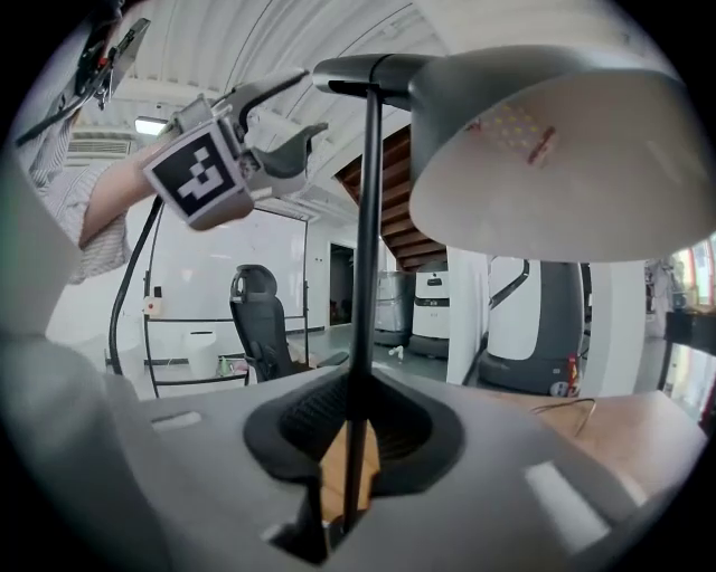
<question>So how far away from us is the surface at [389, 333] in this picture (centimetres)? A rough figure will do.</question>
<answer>Around 216 centimetres</answer>
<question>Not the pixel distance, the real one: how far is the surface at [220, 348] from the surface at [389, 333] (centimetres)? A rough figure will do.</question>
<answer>Around 239 centimetres</answer>
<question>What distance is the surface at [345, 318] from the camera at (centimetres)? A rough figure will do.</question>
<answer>Around 412 centimetres</answer>
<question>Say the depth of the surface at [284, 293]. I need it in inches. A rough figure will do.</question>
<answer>Around 53 inches</answer>
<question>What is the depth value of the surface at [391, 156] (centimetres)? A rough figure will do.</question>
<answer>Around 171 centimetres</answer>
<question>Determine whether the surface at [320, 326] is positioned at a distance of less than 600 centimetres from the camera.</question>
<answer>Yes</answer>
